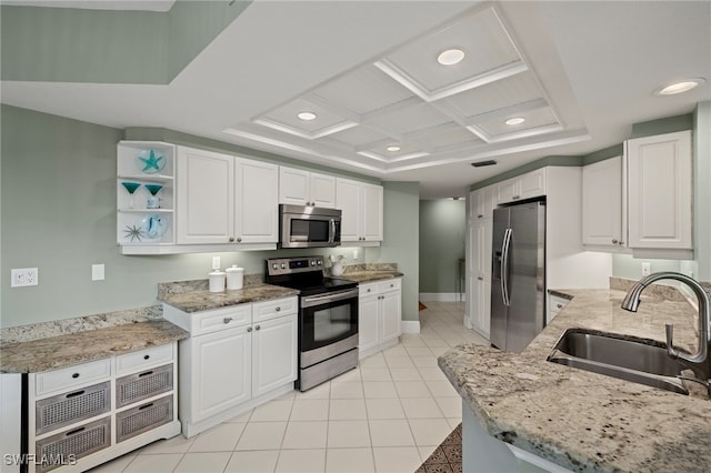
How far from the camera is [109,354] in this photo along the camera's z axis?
75.4 inches

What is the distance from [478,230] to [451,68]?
124 inches

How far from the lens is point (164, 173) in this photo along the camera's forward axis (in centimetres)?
250

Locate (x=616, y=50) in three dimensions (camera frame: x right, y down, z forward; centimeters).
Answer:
(115, -82, 136)

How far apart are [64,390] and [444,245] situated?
6.54 meters

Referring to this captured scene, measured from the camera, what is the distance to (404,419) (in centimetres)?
248

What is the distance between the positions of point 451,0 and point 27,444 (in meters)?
2.99

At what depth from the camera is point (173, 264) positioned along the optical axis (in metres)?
2.70

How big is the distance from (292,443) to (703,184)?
3.20m

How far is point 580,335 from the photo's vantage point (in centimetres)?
175

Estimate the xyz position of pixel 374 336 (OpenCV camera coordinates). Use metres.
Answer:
(0.24, 1.25, 3.84)

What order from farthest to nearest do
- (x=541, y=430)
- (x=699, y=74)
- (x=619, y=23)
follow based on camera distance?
(x=699, y=74), (x=619, y=23), (x=541, y=430)

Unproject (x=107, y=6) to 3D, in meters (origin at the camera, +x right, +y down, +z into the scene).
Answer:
(-1.37, -1.28, 1.71)

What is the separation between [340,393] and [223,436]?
1.03 metres

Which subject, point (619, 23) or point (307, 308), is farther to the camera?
point (307, 308)

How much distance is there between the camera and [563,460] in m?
0.57

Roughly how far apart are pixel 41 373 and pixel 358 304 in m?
2.54

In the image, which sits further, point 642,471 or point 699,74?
point 699,74

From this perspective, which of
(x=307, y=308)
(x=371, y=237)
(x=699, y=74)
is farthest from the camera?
(x=371, y=237)

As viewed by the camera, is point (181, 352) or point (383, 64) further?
point (181, 352)

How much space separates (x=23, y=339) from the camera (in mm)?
2023

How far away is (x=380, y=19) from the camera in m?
1.18

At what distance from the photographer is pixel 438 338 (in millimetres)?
4484
